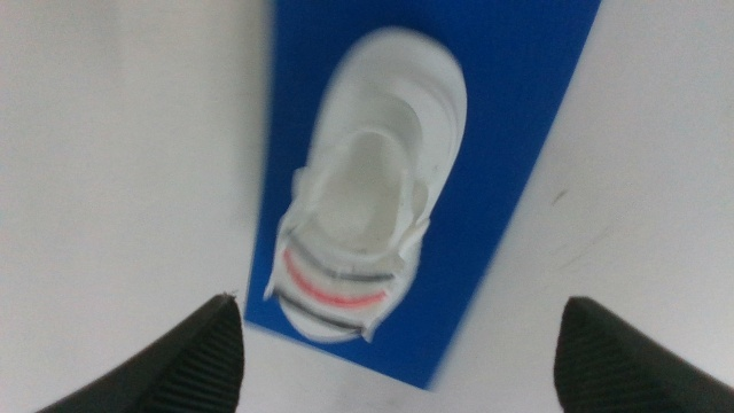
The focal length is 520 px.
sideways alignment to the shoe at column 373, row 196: 0.004 m left.
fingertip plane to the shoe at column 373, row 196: 0.075 m.
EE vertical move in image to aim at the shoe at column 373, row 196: Up.
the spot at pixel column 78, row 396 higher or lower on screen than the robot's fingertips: Lower.
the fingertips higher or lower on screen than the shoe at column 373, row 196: Lower.
